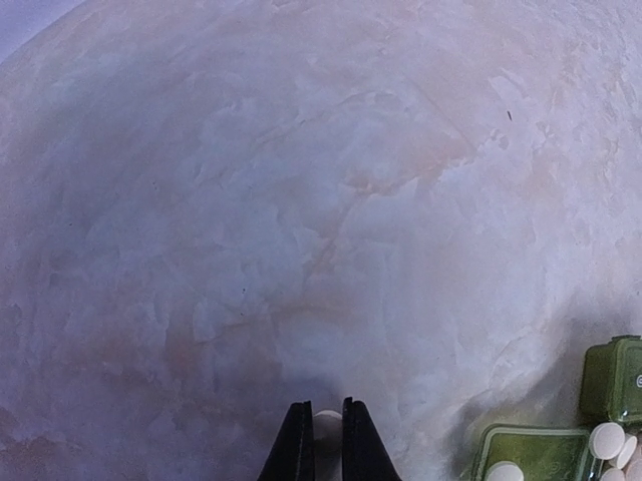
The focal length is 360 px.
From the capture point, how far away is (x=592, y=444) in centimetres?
7.3

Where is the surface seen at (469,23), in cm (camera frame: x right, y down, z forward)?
(7.6, -11.2, 14.8)

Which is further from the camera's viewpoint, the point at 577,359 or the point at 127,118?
the point at 127,118

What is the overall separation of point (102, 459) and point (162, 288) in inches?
2.62

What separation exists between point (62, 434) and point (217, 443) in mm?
61

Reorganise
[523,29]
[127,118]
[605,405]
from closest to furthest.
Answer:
[605,405]
[127,118]
[523,29]

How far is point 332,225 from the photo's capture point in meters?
0.115

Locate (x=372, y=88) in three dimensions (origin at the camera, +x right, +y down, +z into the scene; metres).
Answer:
(0.020, -0.061, 0.131)

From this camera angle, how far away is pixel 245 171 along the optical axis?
0.391 feet

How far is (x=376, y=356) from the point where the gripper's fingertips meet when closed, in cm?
2.4

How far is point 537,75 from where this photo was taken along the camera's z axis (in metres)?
0.140

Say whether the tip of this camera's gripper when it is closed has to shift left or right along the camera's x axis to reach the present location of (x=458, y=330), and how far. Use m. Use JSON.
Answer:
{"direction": "right", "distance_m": 0.043}

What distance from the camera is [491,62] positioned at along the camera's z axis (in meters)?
0.140

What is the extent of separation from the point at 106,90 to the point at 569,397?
228 mm

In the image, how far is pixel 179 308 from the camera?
0.105 m

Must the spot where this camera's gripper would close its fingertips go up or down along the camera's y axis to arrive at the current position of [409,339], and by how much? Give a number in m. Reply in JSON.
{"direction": "up", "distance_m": 0.020}

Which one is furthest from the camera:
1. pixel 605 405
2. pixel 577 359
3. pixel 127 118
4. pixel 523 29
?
pixel 523 29

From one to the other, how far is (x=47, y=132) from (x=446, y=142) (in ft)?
0.568

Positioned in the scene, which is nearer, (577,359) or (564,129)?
(577,359)

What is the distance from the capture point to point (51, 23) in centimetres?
14.6

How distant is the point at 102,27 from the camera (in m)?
0.142

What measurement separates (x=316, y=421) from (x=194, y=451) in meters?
0.040

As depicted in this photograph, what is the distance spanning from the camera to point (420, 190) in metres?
0.119

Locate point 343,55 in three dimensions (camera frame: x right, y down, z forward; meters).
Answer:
(0.009, -0.078, 0.136)

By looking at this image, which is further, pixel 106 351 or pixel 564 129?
pixel 564 129

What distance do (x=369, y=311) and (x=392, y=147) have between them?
5.9cm

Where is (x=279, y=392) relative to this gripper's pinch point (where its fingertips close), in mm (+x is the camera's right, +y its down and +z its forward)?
(-14, -5, 5)
